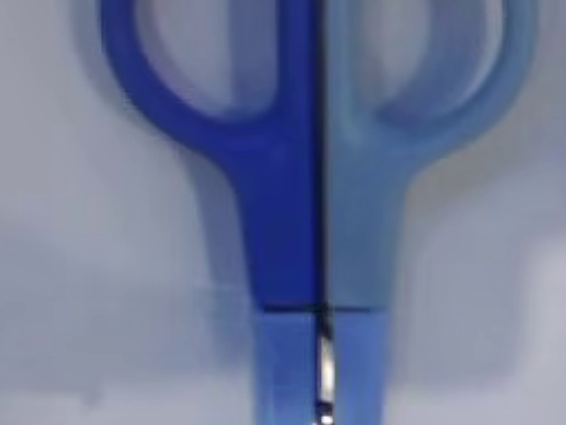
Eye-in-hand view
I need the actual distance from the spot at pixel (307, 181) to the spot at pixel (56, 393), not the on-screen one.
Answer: 4.9cm.
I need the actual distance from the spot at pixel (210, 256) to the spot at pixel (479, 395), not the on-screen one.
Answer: 4.3cm.
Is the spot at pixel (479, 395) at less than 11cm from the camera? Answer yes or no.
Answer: No.
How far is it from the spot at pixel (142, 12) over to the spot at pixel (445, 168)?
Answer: 4.4cm.
